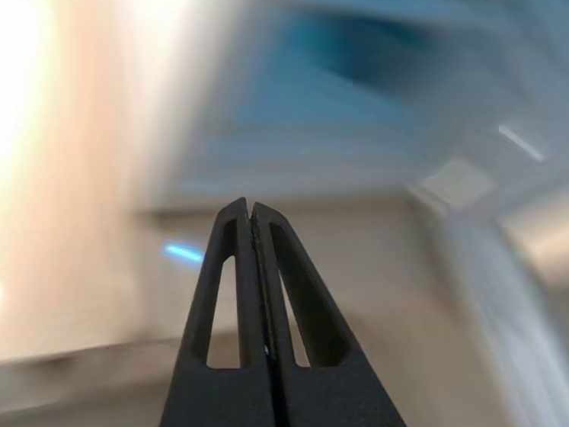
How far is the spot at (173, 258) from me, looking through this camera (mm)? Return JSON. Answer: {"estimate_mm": 474}
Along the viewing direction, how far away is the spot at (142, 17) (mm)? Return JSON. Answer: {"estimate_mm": 488}
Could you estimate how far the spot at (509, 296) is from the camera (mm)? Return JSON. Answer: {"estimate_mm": 557}
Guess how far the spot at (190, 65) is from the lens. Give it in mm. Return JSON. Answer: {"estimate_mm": 355}
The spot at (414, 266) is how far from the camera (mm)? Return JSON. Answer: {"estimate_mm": 600}
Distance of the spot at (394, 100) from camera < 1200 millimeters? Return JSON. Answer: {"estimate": true}
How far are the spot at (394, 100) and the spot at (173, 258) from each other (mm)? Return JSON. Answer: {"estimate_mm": 322}
